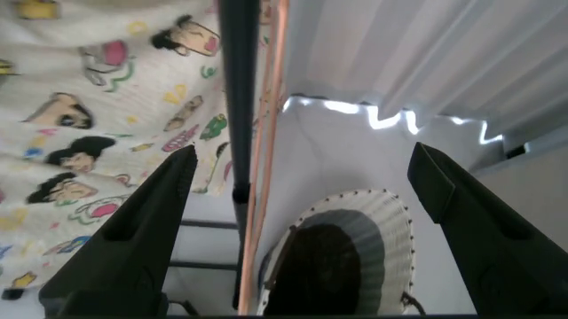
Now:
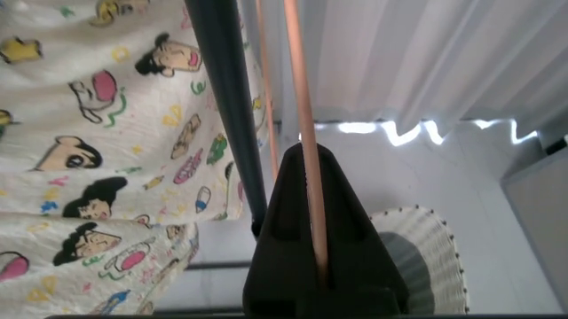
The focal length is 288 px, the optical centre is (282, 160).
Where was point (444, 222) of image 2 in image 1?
[406, 208]
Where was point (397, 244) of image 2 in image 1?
[360, 222]
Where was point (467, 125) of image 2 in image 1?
[443, 120]
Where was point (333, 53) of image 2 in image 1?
[330, 29]
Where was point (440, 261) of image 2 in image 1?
[396, 241]
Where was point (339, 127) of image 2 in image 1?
[324, 103]
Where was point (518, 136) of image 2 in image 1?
[486, 138]
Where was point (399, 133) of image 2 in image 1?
[380, 118]
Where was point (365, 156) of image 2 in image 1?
[344, 136]
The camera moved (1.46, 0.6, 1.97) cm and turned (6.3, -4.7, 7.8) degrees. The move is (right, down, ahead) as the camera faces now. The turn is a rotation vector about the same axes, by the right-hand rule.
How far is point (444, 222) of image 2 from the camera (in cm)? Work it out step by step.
In image 1: (406, 208)
Lens distortion: small
Corrected for the turn = (406, 208) rotated by (-6.3, 4.7, -7.8) degrees = (446, 224)
Disparity in x = 446 - 444 = 2 px, too small to triangulate
Depth ≈ 66.9 cm
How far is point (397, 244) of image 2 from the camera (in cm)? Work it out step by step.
In image 1: (360, 222)
Lens distortion: small
Corrected for the turn = (360, 222) rotated by (-6.3, 4.7, -7.8) degrees = (399, 245)
Disparity in x = 399 - 397 = 2 px, too small to triangulate
Depth ≈ 82.0 cm
